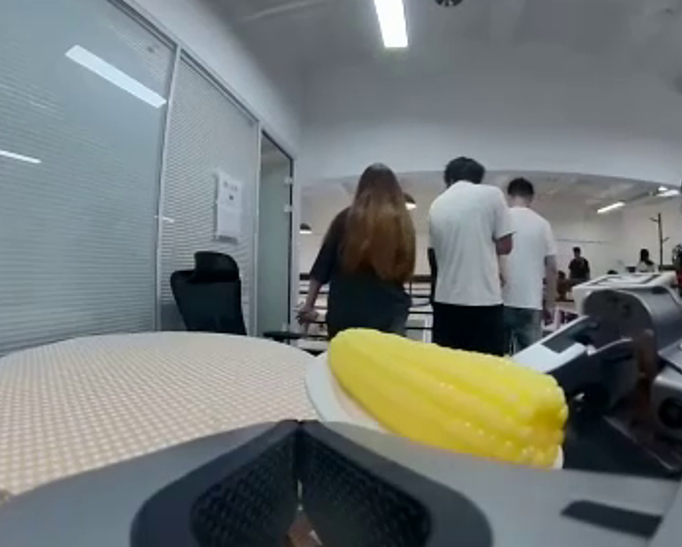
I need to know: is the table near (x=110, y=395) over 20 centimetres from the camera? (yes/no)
Yes
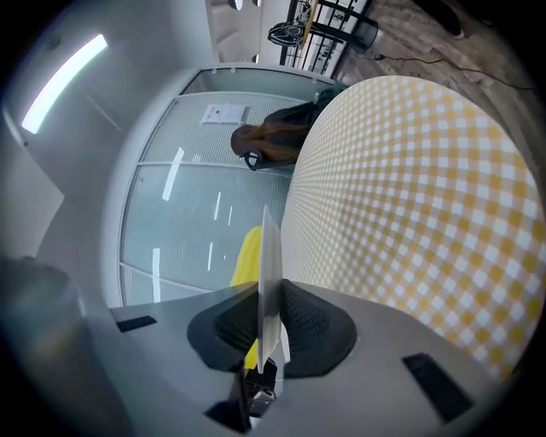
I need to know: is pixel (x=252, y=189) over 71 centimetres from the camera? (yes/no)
Yes
